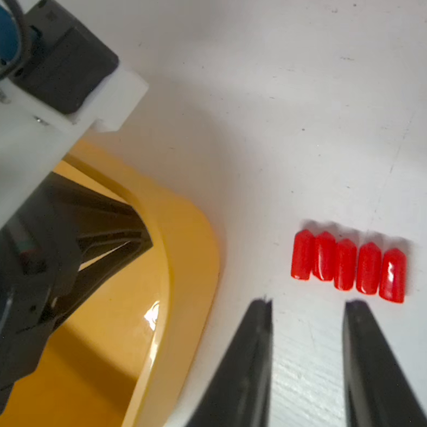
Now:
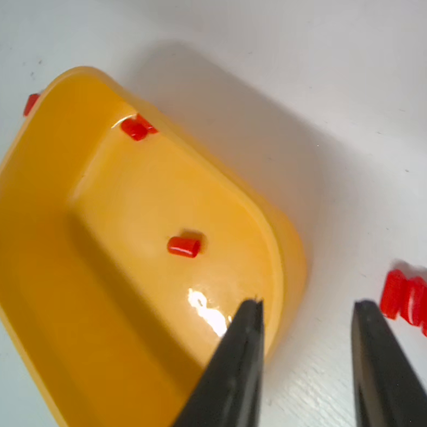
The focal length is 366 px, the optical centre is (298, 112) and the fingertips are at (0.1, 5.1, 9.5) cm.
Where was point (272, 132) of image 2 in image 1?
[168, 119]
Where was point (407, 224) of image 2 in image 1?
[309, 183]
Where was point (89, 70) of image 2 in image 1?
out of view
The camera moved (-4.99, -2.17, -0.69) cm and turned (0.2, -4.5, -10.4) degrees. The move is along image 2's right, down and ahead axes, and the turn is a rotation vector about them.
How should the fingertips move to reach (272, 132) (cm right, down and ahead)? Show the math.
Same point in image 1: (168, 119)
Lens distortion: small
Without the rotation = (168, 119) rotated by (-0.2, 4.5, 10.4) degrees = (200, 100)
Disparity in x = 200 - 272 = -72 px
Pixels from centre = 200 - 298 = -98 px
Depth = (focal length * move right - pixels from centre * move ahead) / disparity = (366 * (-4.99) - (-98) * (-0.69)) / (-72) = (-1826.34 - 67.62) / (-72) = -1893.96 / (-72) = 26.3 cm
Right of the camera = (x - centre x) * depth / focal length = (272 - 298) * 26.3 / 366 = -1.9 cm
Down from the camera = (y - centre y) * depth / focal length = (132 - 112) * 26.3 / 366 = 1.4 cm
From the fingertips = (right, down, depth) - fingertips = (-1.9, 1.4, 26.3) - (0.1, 5.1, 9.5) = (-2.0, -3.7, 16.8) cm
Between the fingers? no
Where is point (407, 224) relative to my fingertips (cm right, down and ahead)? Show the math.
Same point in image 1: (309, 183)
Lens distortion: small
Without the rotation = (309, 183) rotated by (-0.2, 4.5, 10.4) degrees = (325, 188)
Disparity in x = 325 - 407 = -82 px
Pixels from centre = 325 - 298 = 27 px
Depth = (focal length * move right - pixels from centre * move ahead) / disparity = (366 * (-4.99) - 27 * (-0.69)) / (-82) = (-1826.34 - (-18.63)) / (-82) = -1807.71 / (-82) = 22.0 cm
Right of the camera ≈ 6.6 cm
Down from the camera ≈ 6.3 cm
From the fingertips = (right, down, depth) - fingertips = (6.6, 6.3, 22.0) - (0.1, 5.1, 9.5) = (6.5, 1.2, 12.5) cm
Between the fingers? no
